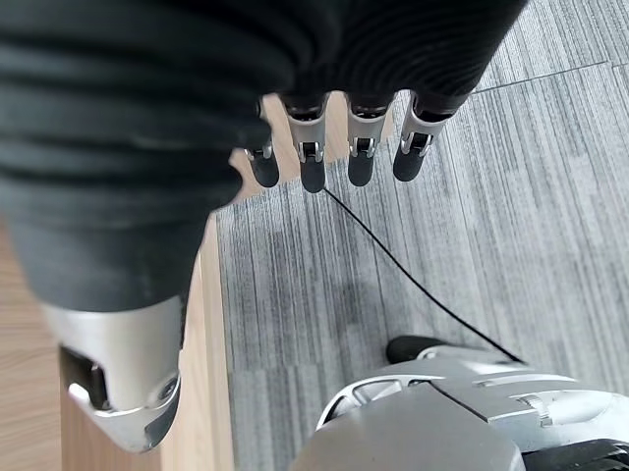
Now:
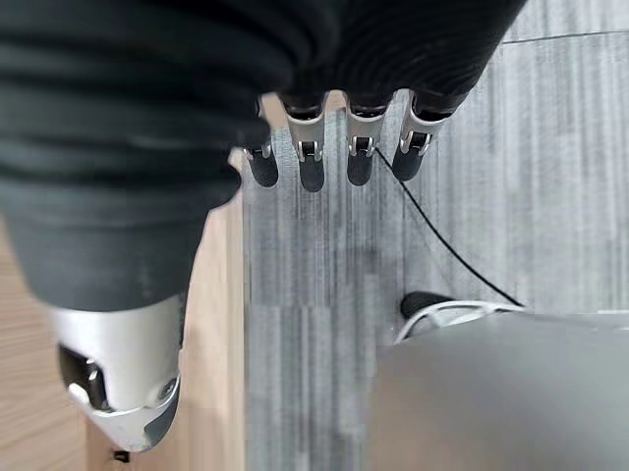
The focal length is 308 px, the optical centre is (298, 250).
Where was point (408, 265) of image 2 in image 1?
[388, 310]
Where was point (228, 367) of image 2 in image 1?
[214, 445]
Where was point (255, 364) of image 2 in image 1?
[244, 438]
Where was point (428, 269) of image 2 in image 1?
[407, 312]
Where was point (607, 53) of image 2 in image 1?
[535, 97]
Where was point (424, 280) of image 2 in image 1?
[405, 323]
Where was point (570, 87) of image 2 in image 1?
[507, 130]
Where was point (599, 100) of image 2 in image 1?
[535, 138]
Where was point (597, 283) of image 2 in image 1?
[574, 307]
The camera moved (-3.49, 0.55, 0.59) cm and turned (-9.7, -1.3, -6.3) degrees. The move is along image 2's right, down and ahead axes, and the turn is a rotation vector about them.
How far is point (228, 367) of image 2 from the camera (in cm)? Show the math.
In image 1: (214, 445)
Lens distortion: small
With the camera's turn undone = (214, 445) rotated by (9.7, 1.3, 6.3) degrees = (212, 369)
Shift in x = 212 - 228 = -16 px
Pixels from centre = 212 - 298 = -86 px
Depth = (focal length * move right - pixels from centre * move ahead) / shift = (308 * (-3.49) - (-86) * 0.59) / (-16) = (-1074.92 - (-50.74)) / (-16) = -1024.18 / (-16) = 64.0 cm
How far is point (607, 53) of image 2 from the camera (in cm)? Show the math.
In image 1: (535, 97)
Lens distortion: too large to triangulate
Depth by eye: about 51.7 cm
